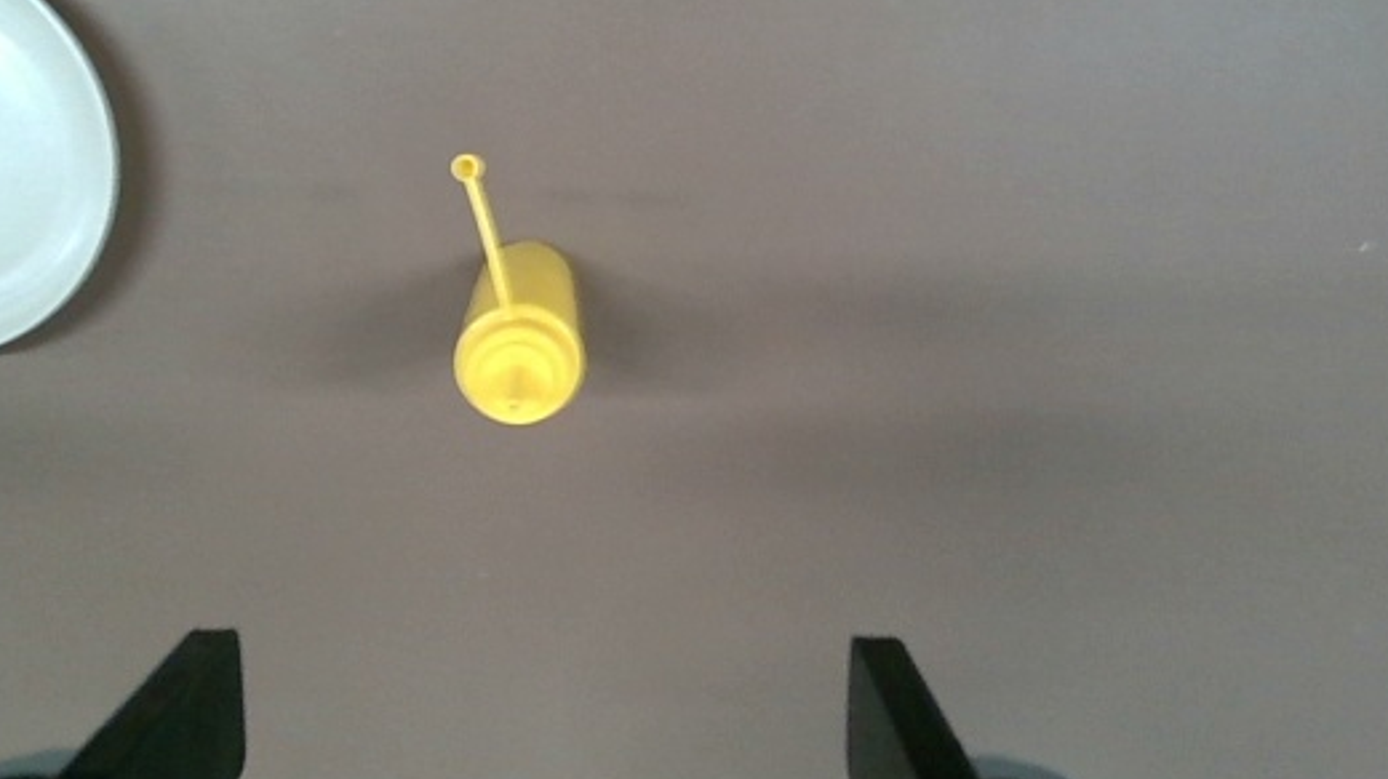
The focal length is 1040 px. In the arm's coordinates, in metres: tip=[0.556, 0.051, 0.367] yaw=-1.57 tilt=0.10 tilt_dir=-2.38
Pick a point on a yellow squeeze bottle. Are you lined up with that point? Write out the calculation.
Yellow squeeze bottle: pixel (519, 348)
Where the gripper would land: (547, 337)
Gap right in the picture: about -0.010 m
Gap up in the picture: about -0.003 m
Picture right, in the arm's axes = (cos(yaw), sin(yaw)) = (cos(-1.57), sin(-1.57)) = (0.001, -1.000)
Picture up, in the arm's axes = (-sin(yaw), cos(yaw)) = (1.000, 0.001)
Move = gap right * picture right + gap up * picture up = -0.010 * (0.001, -1.000) + (-0.003) * (1.000, 0.001) = (-0.003, 0.010) m
Target = tip + move = (0.556, 0.051) + (-0.003, 0.010) = (0.553, 0.061) m
Length of the move = sqrt((-0.003)^2 + 0.010^2) = 0.010 m
Lined up (within 0.02 m)? 0.010 < 0.02, so yes
